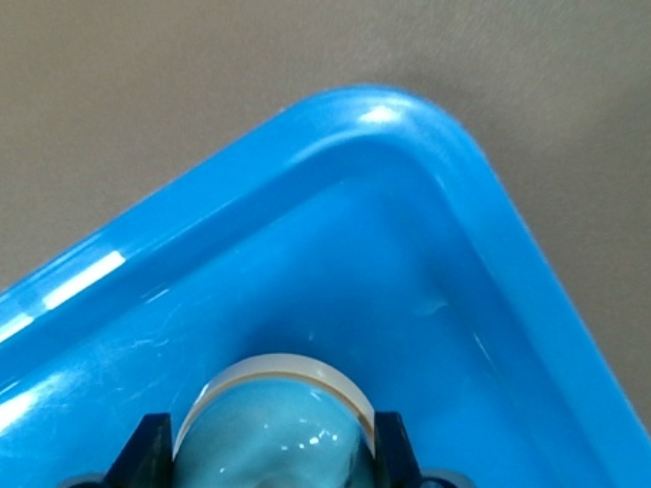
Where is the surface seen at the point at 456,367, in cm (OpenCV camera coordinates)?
(4.3, 4.0, 18.3)

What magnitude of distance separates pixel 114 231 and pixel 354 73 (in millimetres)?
89

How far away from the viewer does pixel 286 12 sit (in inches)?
6.89

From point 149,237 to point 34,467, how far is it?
10.5 cm

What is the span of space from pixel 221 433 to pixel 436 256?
83mm

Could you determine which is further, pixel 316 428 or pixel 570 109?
pixel 570 109

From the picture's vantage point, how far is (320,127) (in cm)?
14.6

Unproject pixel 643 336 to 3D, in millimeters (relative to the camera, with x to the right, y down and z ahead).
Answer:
(104, 30, 184)

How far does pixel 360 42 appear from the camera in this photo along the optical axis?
17.5 centimetres

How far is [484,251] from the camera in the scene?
5.93 inches

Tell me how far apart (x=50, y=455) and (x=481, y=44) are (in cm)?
20.0

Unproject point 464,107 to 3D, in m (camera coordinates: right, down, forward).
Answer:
(0.044, -0.044, 0.177)

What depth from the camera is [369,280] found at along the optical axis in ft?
0.590

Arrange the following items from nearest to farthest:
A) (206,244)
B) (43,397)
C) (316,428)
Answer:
(316,428)
(206,244)
(43,397)

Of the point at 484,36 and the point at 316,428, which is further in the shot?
the point at 484,36

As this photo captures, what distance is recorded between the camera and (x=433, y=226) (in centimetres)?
16.7

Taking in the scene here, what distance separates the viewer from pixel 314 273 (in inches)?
7.10

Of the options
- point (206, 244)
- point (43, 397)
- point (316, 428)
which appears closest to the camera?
point (316, 428)

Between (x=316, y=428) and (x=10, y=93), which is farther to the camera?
(x=10, y=93)

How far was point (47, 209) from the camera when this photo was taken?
18.3 cm

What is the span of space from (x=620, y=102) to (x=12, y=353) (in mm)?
204

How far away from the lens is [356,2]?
17.4cm

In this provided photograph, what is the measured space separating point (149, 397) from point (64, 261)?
6.1 centimetres
